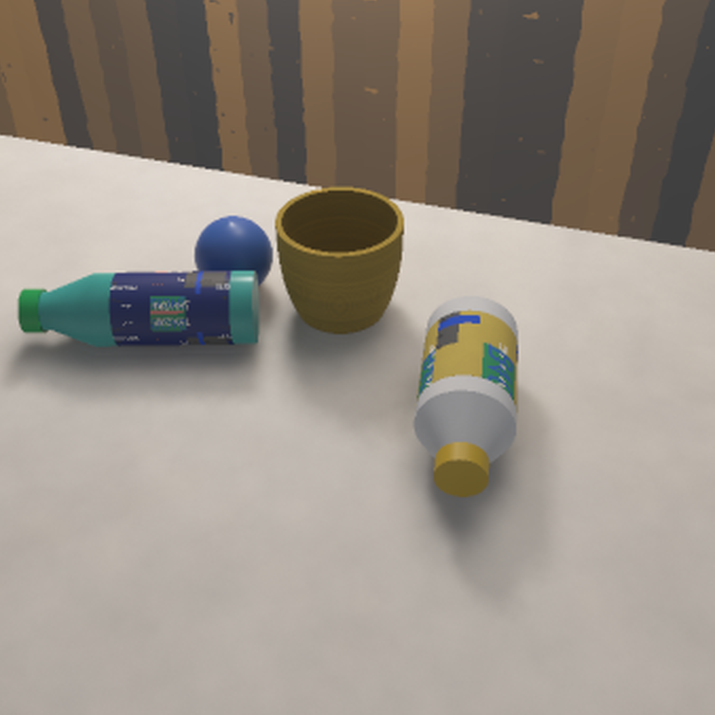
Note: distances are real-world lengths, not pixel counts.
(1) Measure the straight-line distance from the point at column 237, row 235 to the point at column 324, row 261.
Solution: 8.4 cm
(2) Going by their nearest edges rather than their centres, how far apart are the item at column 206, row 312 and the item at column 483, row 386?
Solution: 11.3 cm
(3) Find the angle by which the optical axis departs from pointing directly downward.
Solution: 49 deg
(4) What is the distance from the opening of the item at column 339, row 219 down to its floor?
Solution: 7.0 cm
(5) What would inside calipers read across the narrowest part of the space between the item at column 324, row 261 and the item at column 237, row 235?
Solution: 1.2 cm
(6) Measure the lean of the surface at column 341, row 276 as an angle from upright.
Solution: 2 deg
